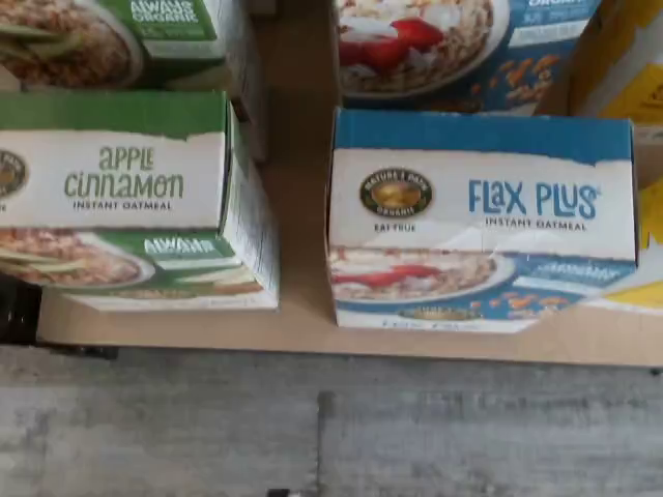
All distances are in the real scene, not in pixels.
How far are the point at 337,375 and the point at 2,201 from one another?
1.039 ft

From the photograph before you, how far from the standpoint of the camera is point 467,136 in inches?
10.15

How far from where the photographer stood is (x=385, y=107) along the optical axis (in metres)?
0.375

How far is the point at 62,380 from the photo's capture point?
52.4 cm

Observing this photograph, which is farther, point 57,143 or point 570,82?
point 570,82

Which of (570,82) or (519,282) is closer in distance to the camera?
(519,282)

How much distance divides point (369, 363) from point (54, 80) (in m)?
0.310

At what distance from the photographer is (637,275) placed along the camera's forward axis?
1.149ft

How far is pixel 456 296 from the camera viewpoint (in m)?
0.322

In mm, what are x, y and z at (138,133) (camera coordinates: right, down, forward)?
(-85, -53, 263)

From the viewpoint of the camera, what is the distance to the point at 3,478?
0.511 metres

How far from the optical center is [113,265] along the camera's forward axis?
291mm

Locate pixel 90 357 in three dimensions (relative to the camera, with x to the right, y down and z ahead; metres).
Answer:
(-0.207, 0.081, 0.521)

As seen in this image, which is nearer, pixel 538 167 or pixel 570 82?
pixel 538 167

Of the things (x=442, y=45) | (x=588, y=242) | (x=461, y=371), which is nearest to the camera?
(x=588, y=242)

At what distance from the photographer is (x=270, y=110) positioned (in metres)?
0.481

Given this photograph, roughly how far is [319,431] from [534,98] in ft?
0.985

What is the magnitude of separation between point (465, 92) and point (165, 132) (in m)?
0.183

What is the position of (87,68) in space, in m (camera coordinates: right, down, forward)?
(-0.136, -0.103, 0.339)

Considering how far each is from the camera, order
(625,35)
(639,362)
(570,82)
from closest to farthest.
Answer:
(625,35), (639,362), (570,82)

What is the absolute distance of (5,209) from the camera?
0.255 metres

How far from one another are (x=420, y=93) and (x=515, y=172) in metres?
0.126

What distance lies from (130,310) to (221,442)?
0.475ft
